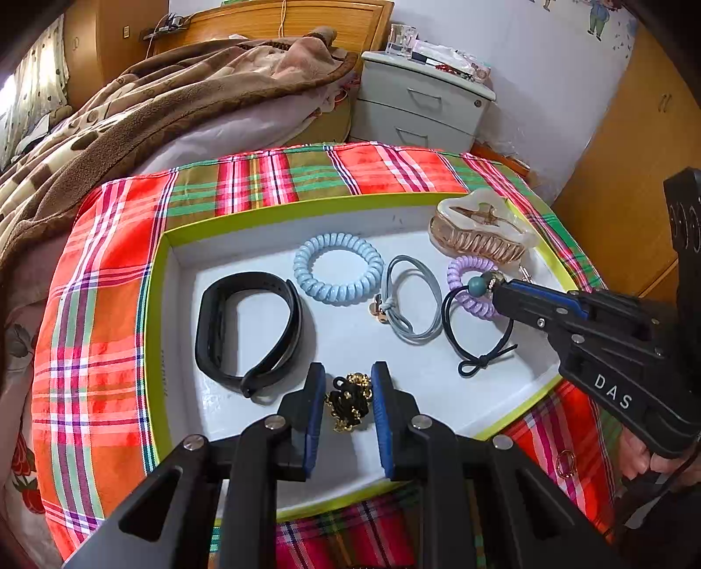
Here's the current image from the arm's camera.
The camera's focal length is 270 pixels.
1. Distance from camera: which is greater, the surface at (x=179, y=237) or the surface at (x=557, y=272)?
surface at (x=557, y=272)
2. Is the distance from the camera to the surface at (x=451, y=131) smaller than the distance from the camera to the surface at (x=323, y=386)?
No
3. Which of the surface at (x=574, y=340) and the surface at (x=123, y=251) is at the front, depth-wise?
surface at (x=574, y=340)
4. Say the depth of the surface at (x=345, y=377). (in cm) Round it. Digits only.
13
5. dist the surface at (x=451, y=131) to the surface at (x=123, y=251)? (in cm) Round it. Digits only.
85
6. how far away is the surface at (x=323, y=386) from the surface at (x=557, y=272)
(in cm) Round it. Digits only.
20
